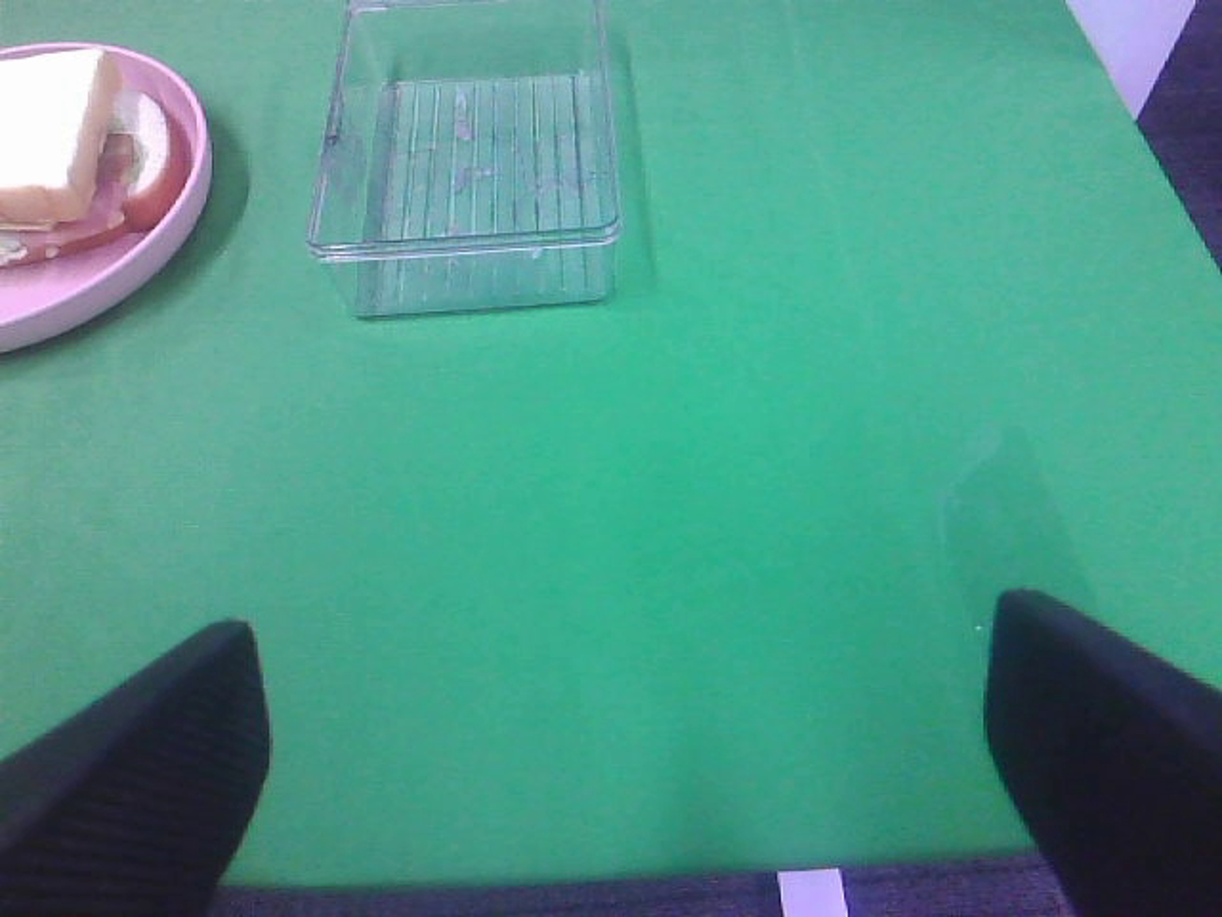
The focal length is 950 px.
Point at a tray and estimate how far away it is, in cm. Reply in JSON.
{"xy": [468, 256], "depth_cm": 40.8}
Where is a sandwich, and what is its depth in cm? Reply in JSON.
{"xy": [58, 144], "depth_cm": 45.5}
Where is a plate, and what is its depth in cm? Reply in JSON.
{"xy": [176, 213], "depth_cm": 44.0}
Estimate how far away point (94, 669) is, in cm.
34.4
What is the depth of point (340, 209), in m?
0.44
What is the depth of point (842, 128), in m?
0.50
